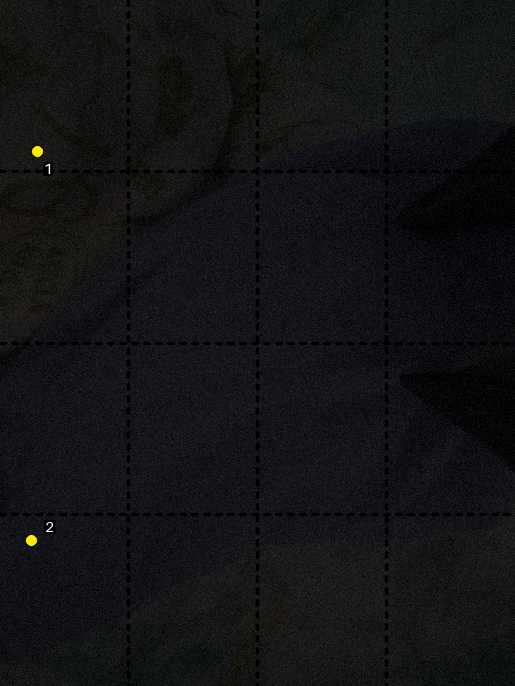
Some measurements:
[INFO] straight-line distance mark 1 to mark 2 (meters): 0.151
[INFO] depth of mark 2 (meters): 0.131
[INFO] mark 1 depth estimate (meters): 0.079
